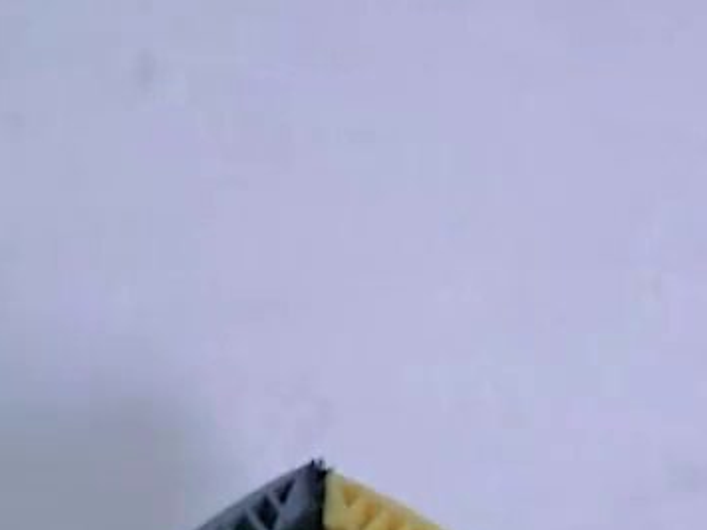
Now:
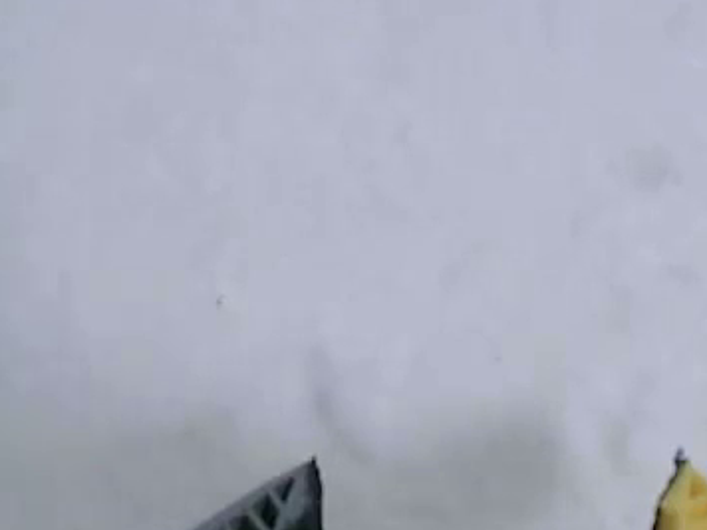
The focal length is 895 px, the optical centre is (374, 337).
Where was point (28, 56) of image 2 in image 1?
[193, 214]
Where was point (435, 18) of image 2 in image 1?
[540, 295]
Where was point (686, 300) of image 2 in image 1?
out of view
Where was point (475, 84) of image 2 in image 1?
[560, 358]
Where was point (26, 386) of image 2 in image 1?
[97, 499]
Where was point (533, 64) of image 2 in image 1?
[610, 358]
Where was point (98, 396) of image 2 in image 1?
[161, 528]
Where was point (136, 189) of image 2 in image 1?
[251, 354]
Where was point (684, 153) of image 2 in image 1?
out of view
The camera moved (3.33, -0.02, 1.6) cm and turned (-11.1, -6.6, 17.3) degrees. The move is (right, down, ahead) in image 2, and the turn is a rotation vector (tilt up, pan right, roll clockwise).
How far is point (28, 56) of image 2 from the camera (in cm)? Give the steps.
In image 1: (193, 214)
Lens distortion: small
Corrected for the turn = (193, 214) rotated by (11.1, 6.6, -17.3) degrees = (237, 83)
Disparity in x = 237 - 28 = 209 px
Pixels from centre = 237 - 374 = -137 px
Depth = (focal length * move right - pixels from centre * move ahead) / disparity = (895 * 3.33 - (-137) * 1.6) / 209 = (2980.35 - (-219.2)) / 209 = 3199.55 / 209 = 15.3 cm
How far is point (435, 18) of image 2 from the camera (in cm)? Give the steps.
In image 1: (540, 295)
Lens distortion: small
Corrected for the turn = (540, 295) rotated by (11.1, 6.6, -17.3) degrees = (607, 49)
Disparity in x = 607 - 435 = 172 px
Pixels from centre = 607 - 374 = 233 px
Depth = (focal length * move right - pixels from centre * move ahead) / disparity = (895 * 3.33 - 233 * 1.6) / 172 = (2980.35 - 372.8) / 172 = 2607.55 / 172 = 15.2 cm
